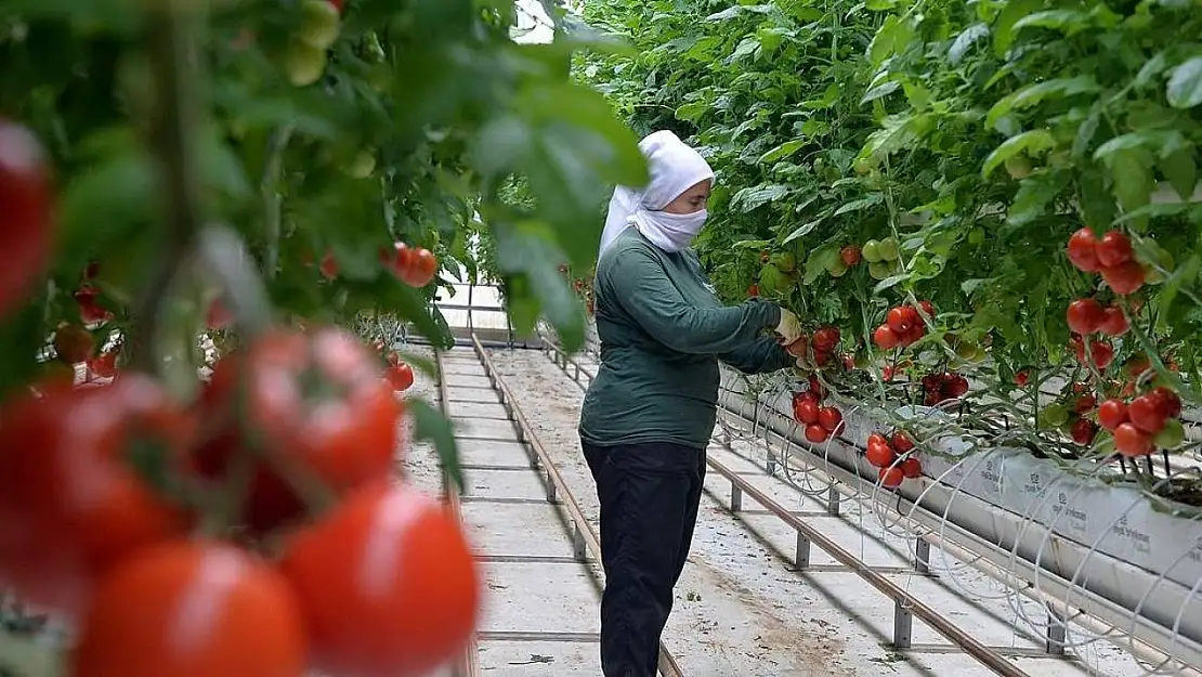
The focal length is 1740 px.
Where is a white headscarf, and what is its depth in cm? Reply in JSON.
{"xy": [658, 195], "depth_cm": 402.0}
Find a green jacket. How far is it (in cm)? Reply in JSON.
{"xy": [666, 347], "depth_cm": 407.8}
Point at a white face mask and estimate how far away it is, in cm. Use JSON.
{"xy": [669, 228], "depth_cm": 408.4}
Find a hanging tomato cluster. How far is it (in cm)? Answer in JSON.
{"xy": [1144, 422], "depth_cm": 318.5}
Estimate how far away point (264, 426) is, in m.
1.580
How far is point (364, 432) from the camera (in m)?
1.620
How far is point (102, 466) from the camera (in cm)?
159.0
